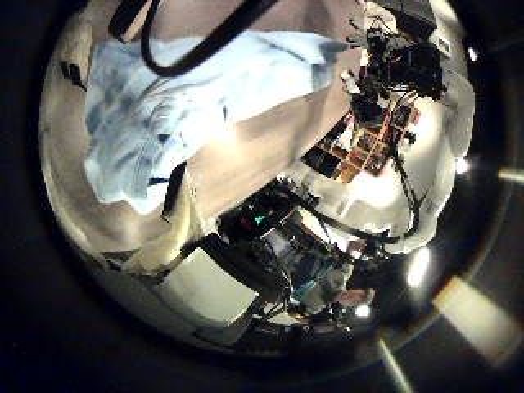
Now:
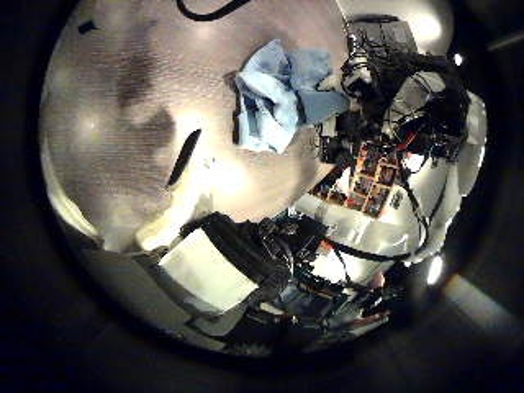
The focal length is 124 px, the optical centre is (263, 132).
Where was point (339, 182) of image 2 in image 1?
[341, 137]
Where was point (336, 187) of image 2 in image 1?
[337, 142]
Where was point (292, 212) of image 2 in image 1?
[281, 175]
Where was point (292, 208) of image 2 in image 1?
[281, 173]
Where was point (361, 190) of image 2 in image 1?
[364, 146]
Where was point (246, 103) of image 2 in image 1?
moved
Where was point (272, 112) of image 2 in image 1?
moved
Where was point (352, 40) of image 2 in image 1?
out of view
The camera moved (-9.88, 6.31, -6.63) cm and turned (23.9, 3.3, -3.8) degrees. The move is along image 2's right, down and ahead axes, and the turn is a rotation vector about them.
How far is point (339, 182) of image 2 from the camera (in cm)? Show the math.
Match in image 1: (341, 137)
Lens distortion: too large to triangulate
Depth: about 144.4 cm
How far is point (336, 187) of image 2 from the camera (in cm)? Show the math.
Match in image 1: (337, 142)
Lens distortion: too large to triangulate
Depth: about 146.5 cm
